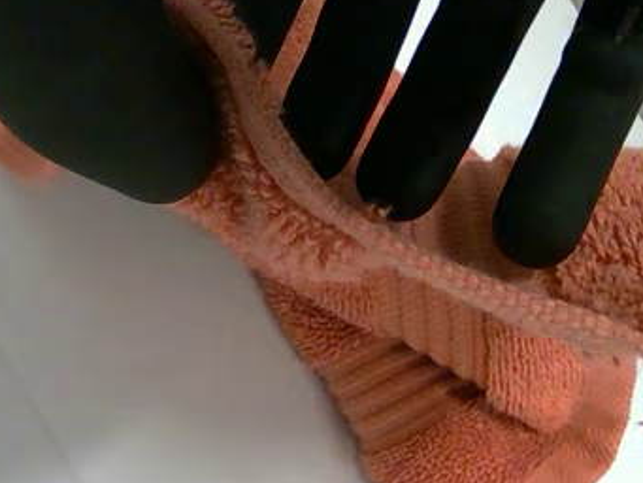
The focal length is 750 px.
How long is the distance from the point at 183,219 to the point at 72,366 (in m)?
0.054

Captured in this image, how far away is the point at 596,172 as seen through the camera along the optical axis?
0.391ft

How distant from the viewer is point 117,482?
0.178 metres

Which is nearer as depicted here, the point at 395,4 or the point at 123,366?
the point at 395,4

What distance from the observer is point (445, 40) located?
130mm

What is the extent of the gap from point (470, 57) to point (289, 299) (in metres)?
0.109

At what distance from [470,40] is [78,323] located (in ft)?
0.380

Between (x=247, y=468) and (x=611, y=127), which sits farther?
(x=247, y=468)

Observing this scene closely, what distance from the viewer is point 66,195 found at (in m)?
0.192

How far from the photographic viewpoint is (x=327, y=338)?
0.716 ft

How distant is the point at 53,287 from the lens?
7.15 inches

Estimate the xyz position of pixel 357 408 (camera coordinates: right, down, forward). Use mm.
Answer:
(10, 49, 217)

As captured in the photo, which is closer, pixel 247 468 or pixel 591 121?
pixel 591 121

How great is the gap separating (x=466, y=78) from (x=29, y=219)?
0.373ft

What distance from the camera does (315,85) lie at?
0.441 ft

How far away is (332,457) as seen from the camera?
0.222m

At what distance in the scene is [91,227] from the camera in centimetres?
19.4

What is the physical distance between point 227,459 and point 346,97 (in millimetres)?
110

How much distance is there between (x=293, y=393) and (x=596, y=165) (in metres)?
0.127

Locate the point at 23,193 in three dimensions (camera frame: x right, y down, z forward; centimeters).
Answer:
(-7.5, -1.2, 18.4)

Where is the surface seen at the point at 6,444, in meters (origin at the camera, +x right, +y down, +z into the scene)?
(-0.071, 0.045, 0.164)
